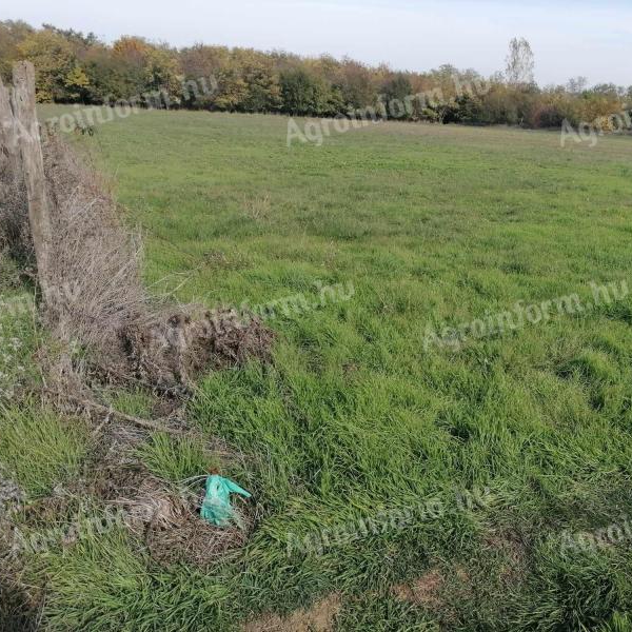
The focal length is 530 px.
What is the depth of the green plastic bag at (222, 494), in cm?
310.0
